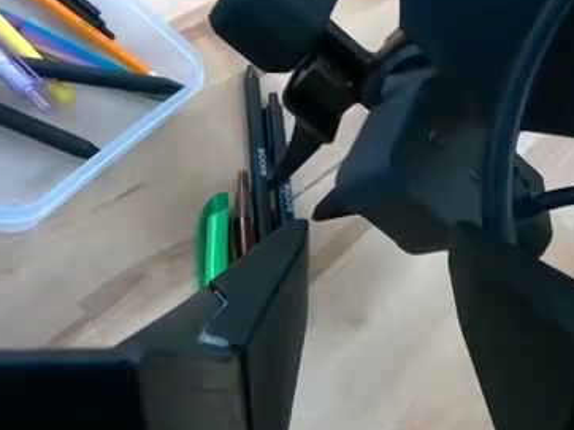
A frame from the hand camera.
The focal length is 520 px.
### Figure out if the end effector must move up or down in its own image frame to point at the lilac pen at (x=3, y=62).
up

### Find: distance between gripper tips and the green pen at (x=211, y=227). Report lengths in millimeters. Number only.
182

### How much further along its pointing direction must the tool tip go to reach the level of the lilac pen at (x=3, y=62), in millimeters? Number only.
144

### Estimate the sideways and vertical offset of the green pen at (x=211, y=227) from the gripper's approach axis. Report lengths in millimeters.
76 to the left and 75 down

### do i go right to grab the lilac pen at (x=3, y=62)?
No

